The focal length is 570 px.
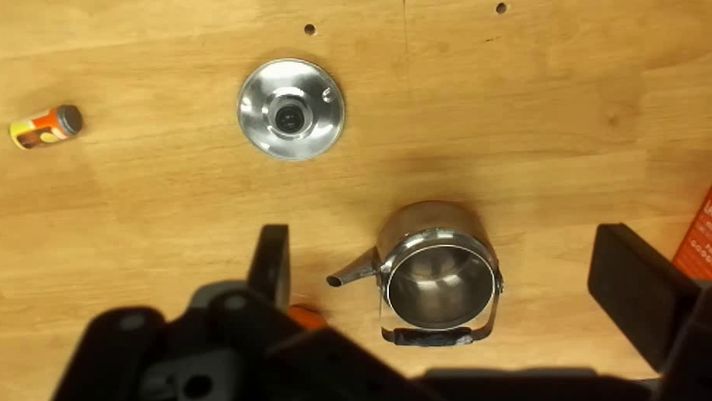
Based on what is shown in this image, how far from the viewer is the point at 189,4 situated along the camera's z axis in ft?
1.51

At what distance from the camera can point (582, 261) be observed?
1.948 feet

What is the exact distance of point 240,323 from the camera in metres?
0.11

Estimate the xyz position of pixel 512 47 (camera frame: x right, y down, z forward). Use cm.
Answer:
(13.3, -13.0, 48.1)

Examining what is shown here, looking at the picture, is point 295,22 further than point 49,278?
No

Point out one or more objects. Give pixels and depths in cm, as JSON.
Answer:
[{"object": "small cylinder", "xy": [45, 127], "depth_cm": 48.5}]

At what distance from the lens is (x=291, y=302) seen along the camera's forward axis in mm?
617

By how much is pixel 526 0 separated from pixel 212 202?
33.9 cm

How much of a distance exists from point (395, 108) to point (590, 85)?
17.1 centimetres

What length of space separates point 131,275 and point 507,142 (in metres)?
0.41

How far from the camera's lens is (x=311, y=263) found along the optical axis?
59.2 centimetres

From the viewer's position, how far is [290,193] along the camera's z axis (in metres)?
0.55

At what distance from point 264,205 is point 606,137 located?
32.7cm

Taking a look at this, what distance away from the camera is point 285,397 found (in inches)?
3.68

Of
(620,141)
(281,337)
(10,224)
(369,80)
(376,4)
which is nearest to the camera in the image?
(281,337)

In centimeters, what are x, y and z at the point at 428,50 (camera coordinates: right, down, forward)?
(6.2, -12.8, 48.2)

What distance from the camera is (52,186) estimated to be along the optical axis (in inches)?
21.46

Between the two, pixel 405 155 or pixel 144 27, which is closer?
pixel 144 27
